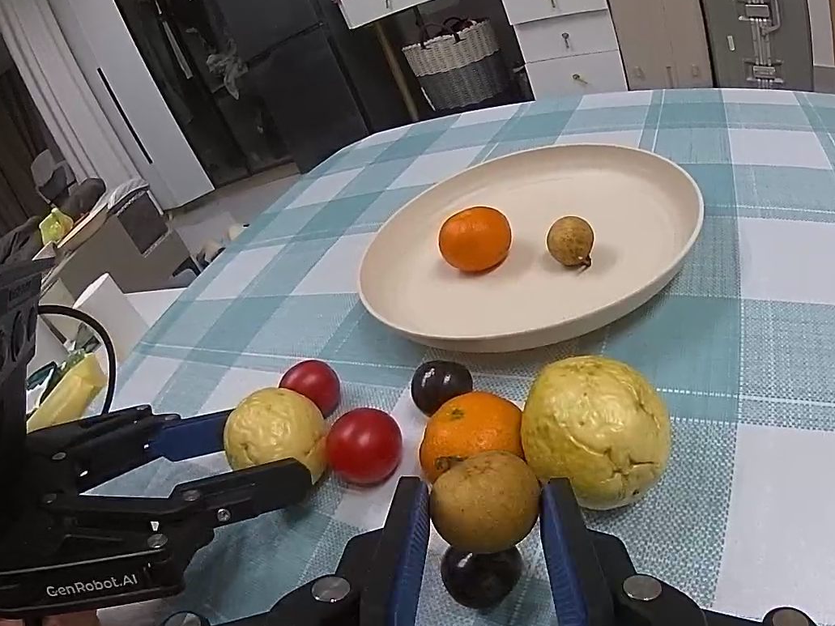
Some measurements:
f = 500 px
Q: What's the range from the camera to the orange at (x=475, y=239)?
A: roughly 11 inches
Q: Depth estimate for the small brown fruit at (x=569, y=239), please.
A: roughly 10 inches
